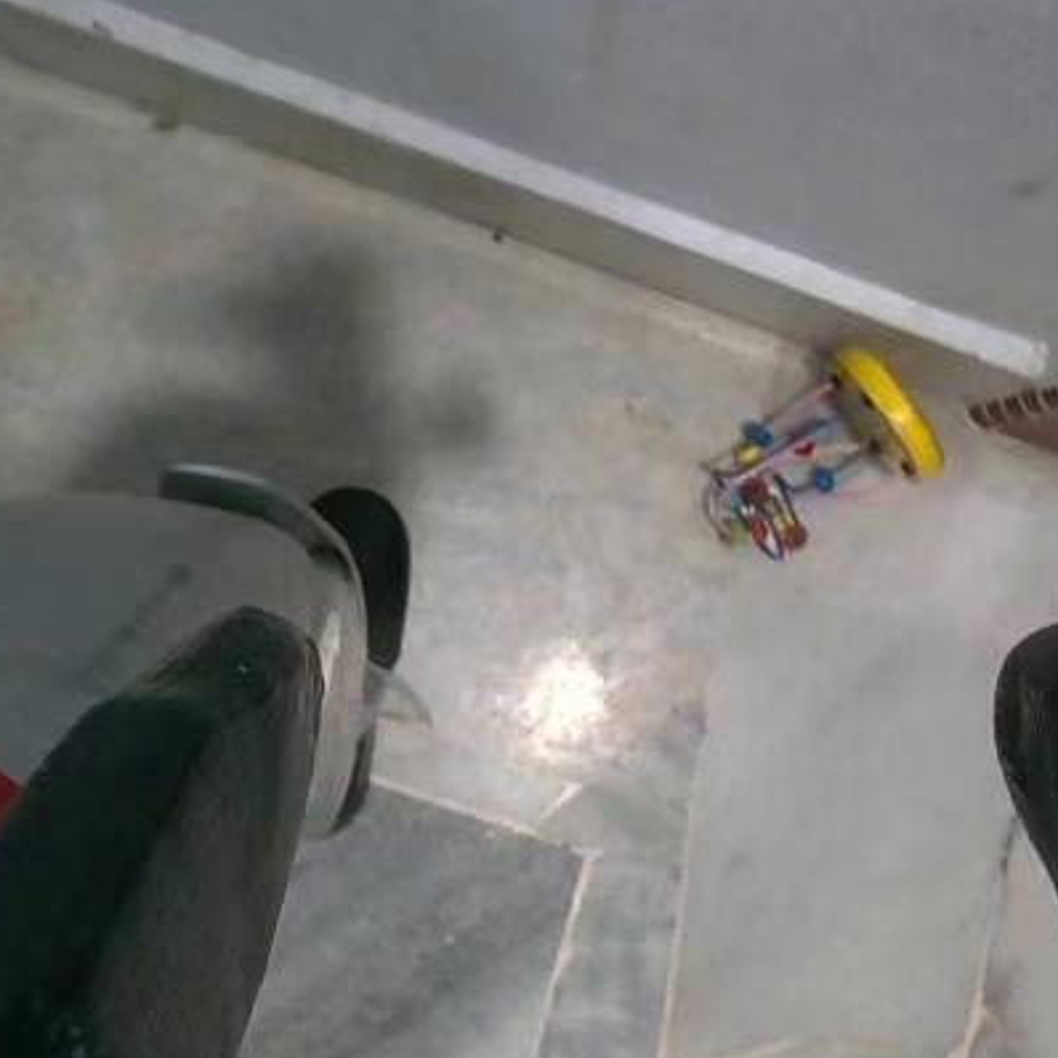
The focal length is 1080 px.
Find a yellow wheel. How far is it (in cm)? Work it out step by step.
Location: (913, 447)
Endpoints: (846, 349), (932, 478)
Span in the image = √((932 - 846)² + (478 - 349)²) = 155 px
Physical span ≈ 8.3 cm
Distance from the camera = focal length · physical span / span in the image = 1080 · 8.3 / 155 = 57.8 cm
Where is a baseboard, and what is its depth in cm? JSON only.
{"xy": [57, 27], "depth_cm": 53.3}
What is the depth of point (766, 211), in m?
0.49
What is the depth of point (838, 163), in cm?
42.5
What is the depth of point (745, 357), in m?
0.64
